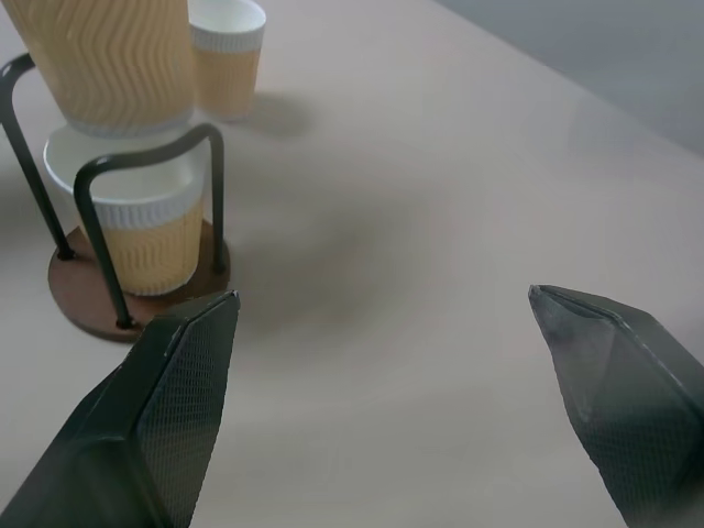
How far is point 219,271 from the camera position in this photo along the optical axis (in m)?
0.28

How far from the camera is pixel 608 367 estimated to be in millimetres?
73

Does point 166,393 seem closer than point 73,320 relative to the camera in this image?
Yes

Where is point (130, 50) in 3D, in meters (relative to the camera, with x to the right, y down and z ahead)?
(-0.077, -0.077, 0.153)

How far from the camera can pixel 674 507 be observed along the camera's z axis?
6.2cm

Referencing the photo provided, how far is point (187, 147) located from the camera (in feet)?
0.59

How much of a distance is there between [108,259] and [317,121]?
28.2cm

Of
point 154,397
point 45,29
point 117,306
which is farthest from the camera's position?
point 117,306

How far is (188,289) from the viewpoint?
0.26 metres

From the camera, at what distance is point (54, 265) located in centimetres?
26.0

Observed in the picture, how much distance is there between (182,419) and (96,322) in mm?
215

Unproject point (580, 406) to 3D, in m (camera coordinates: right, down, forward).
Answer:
(0.045, 0.027, 0.082)

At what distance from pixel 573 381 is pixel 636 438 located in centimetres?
1.7

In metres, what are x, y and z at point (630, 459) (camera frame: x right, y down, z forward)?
(0.046, 0.032, 0.070)

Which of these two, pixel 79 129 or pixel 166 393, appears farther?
pixel 79 129

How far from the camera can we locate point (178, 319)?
7.5cm

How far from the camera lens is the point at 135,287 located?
23.8 cm

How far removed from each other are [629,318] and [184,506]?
0.08m

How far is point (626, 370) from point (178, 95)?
0.613 feet

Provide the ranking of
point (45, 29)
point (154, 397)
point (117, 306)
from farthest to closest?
point (117, 306)
point (45, 29)
point (154, 397)

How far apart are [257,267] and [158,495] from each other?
0.25m

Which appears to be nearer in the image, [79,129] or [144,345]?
[144,345]

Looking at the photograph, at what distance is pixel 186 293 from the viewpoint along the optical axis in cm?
25.9
